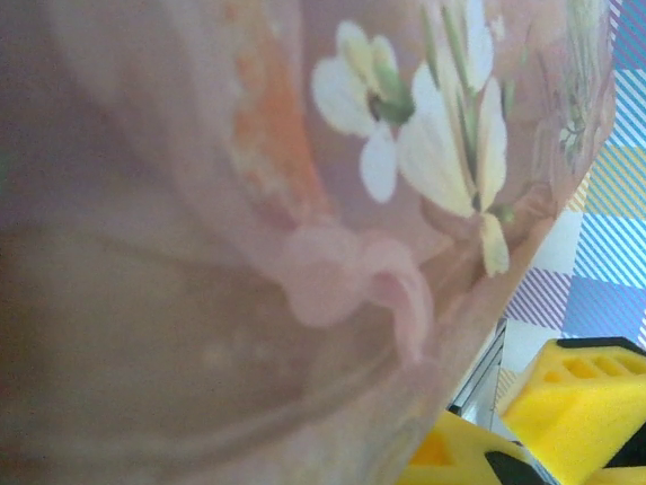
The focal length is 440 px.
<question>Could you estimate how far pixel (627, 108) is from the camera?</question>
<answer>about 21 inches</answer>
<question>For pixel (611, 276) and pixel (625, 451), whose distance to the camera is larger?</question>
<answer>pixel (611, 276)</answer>
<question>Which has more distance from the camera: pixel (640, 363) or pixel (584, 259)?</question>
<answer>pixel (584, 259)</answer>
